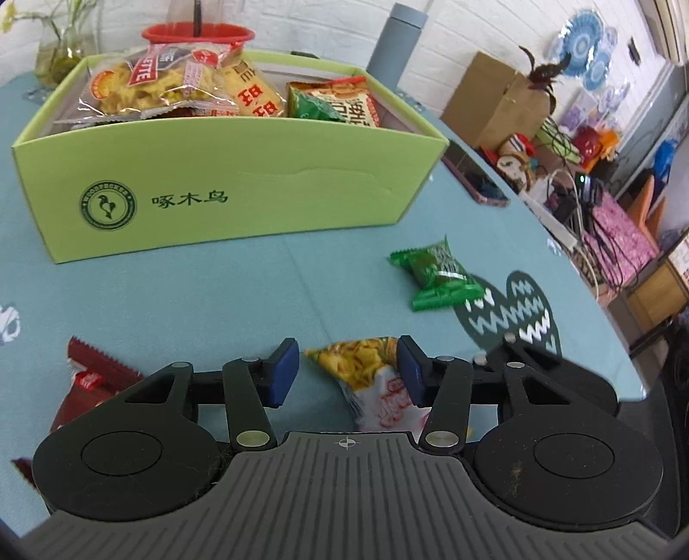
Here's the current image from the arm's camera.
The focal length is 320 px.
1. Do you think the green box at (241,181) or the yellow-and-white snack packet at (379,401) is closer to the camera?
the yellow-and-white snack packet
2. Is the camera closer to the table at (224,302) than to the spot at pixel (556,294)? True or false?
true
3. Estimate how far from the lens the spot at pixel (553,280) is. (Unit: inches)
13.5 in
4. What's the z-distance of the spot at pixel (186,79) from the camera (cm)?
13.9 cm
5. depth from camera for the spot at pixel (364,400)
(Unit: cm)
14.5 cm
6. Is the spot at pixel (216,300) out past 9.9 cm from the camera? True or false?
true
